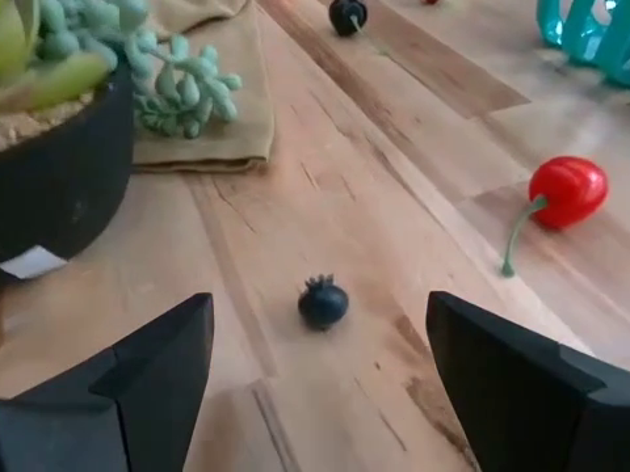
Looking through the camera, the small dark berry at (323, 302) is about 127 mm away.
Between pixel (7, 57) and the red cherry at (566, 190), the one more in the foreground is pixel (7, 57).
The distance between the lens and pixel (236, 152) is 179 mm.
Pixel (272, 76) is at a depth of 242 mm.
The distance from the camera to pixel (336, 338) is 129 mm.
